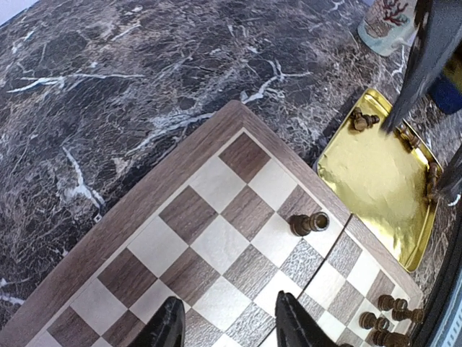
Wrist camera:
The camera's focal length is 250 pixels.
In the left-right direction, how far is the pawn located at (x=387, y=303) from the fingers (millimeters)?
Right by 141 mm
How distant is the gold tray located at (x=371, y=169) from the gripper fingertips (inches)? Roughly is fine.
9 in
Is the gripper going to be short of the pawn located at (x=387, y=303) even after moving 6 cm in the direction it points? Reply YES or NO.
NO
